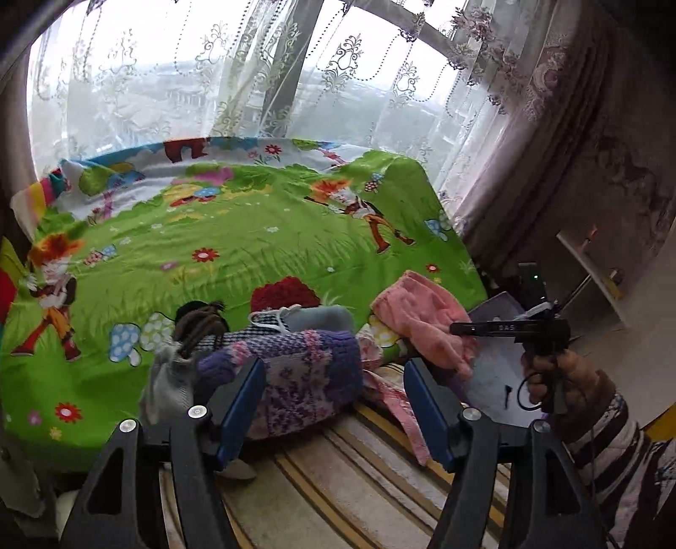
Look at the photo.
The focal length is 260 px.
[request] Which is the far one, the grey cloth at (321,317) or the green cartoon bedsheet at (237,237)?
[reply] the green cartoon bedsheet
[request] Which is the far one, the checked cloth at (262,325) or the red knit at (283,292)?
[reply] the red knit
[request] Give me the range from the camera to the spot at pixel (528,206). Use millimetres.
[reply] 1305 mm
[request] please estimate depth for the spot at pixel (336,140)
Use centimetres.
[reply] 73.2 cm
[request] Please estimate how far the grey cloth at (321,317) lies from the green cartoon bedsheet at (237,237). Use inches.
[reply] 8.9 in
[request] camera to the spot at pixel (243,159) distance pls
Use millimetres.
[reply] 570 mm
